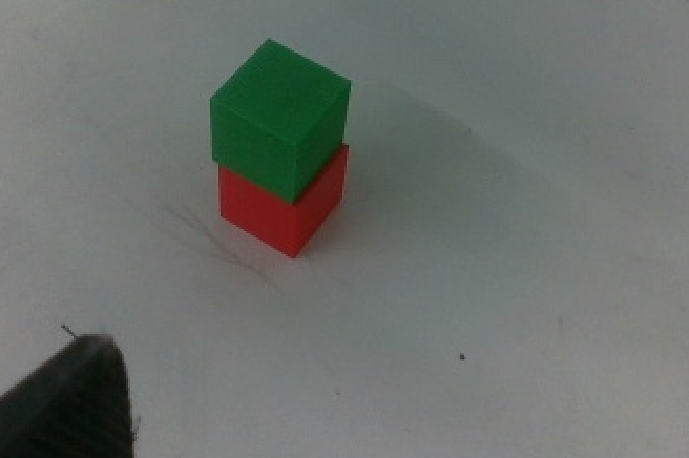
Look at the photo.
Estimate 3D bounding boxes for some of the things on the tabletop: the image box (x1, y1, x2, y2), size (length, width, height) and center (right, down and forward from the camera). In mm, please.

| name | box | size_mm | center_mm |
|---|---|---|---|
| red cube | [218, 145, 349, 258] | [66, 35, 48] | [-31, -9, 506] |

